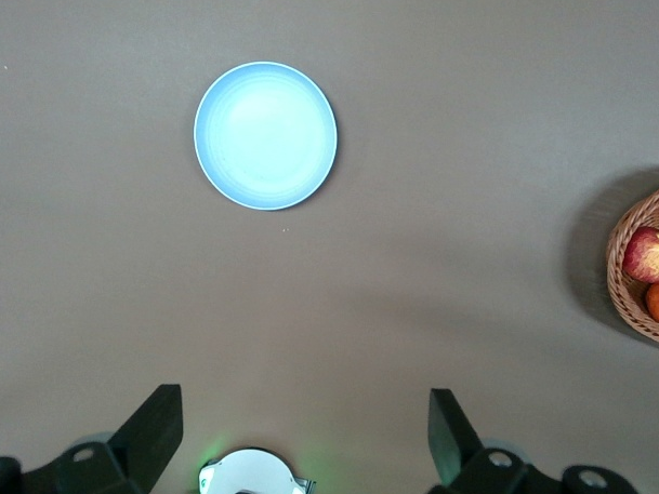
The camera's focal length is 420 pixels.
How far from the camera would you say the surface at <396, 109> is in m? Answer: 0.595 m
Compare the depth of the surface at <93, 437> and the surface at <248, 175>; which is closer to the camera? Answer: The surface at <248, 175>
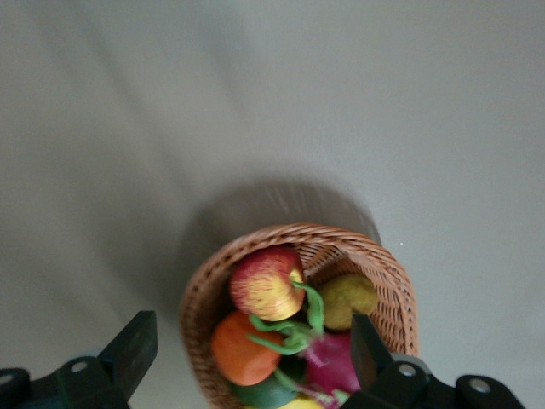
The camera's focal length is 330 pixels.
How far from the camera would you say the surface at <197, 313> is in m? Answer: 0.328 m
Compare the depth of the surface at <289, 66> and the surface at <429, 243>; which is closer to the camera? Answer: The surface at <289, 66>
